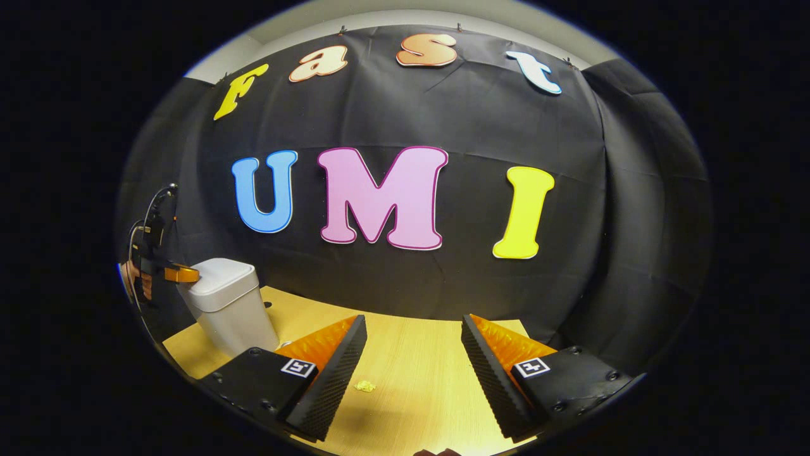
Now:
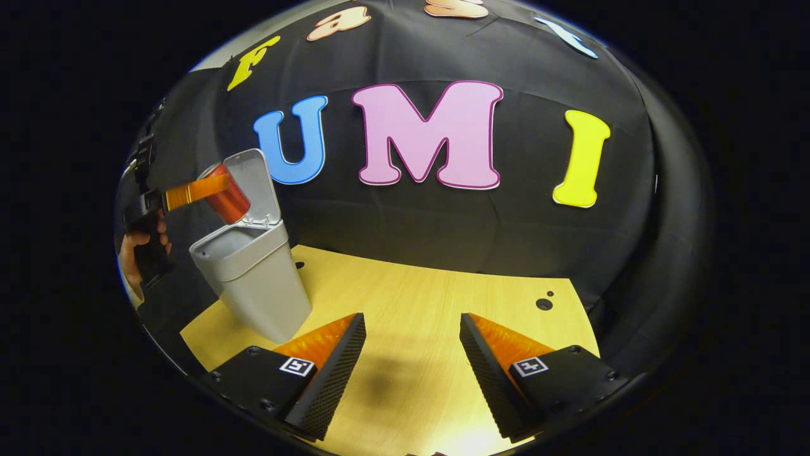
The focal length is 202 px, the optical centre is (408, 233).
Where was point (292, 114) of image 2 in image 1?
[266, 164]
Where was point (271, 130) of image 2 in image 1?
[247, 177]
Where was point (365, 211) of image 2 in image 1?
[325, 263]
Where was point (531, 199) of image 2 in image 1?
[473, 255]
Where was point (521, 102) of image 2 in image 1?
[466, 163]
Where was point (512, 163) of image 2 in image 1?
[455, 222]
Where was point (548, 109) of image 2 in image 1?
[491, 168]
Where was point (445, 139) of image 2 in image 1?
[394, 205]
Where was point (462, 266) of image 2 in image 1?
[413, 314]
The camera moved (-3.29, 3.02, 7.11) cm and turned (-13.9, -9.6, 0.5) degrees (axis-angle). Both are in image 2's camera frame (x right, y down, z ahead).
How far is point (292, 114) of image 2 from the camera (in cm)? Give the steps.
Same point in image 1: (266, 164)
Lens distortion: too large to triangulate
Depth ~ 41.3 cm
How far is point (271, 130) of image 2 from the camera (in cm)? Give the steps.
Same point in image 1: (247, 177)
Lens distortion: too large to triangulate
Depth ~ 43.8 cm
